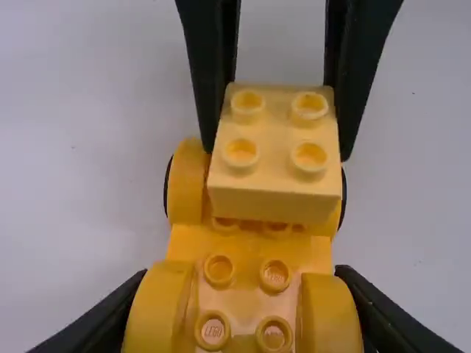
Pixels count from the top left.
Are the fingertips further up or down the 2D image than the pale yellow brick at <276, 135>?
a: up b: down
b
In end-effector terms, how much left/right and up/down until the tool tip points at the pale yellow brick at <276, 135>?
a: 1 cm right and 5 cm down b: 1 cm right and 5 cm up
b
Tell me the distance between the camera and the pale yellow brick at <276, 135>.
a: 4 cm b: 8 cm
b
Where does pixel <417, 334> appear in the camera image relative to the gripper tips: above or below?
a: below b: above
a
